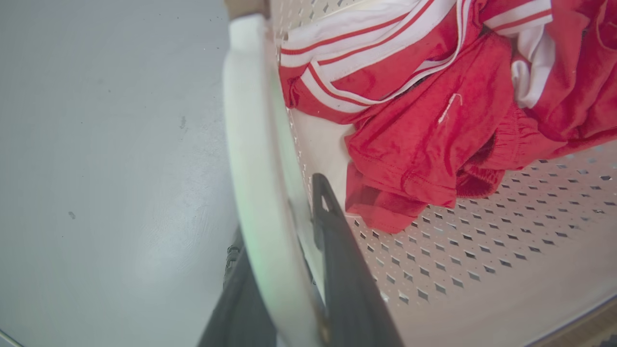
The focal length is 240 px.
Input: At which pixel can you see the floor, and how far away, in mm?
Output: (97, 145), 381mm
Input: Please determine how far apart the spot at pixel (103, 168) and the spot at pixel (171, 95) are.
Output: About 171mm
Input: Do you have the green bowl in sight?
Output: Nope
